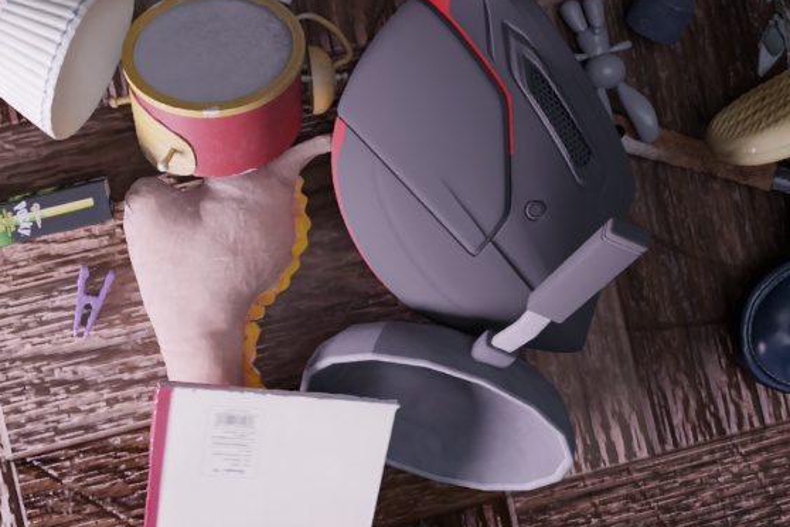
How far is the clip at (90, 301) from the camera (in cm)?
89.5
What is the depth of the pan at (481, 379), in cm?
77.0
